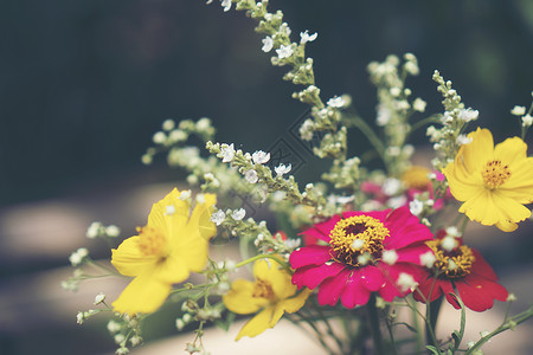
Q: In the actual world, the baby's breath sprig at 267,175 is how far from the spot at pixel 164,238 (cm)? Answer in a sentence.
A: It's about 5 centimeters.
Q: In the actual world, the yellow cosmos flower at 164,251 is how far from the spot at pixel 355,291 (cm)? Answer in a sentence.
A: It's about 8 centimeters.
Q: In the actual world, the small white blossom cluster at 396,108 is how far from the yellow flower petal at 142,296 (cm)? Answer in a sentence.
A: It's about 19 centimeters.
